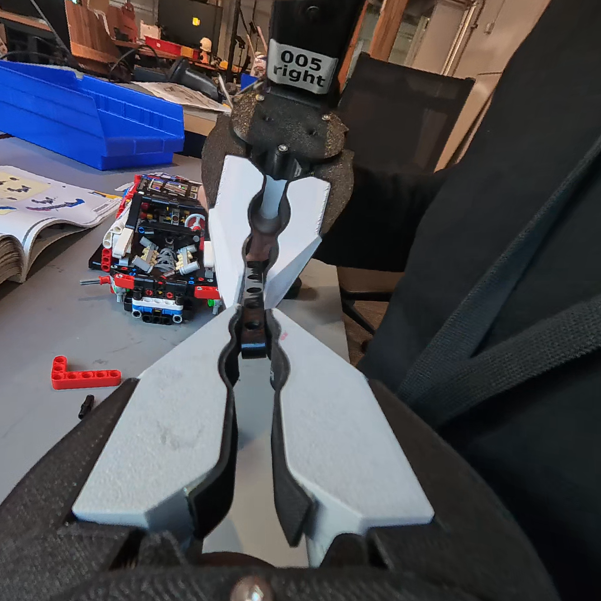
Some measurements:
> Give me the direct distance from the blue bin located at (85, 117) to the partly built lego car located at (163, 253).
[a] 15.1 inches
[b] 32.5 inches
a
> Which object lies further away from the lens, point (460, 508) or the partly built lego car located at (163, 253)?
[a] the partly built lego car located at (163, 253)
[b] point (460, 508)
a
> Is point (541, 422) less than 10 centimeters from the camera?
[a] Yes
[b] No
b
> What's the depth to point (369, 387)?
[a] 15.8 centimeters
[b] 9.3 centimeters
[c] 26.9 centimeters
b
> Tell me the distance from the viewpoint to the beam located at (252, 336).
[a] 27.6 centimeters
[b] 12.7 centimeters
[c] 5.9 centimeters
b
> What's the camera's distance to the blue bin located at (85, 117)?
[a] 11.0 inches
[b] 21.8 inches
b
